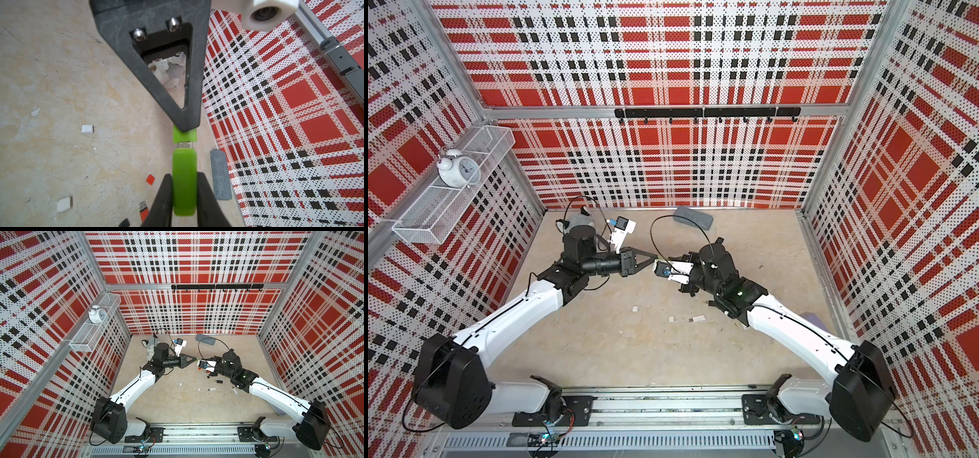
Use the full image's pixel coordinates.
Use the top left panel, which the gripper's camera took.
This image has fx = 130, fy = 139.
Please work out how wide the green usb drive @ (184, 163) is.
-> 0.7 inches
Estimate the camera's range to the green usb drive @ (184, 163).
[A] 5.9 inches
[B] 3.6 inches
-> [B]
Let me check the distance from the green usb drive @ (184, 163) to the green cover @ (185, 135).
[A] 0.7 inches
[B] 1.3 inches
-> [A]
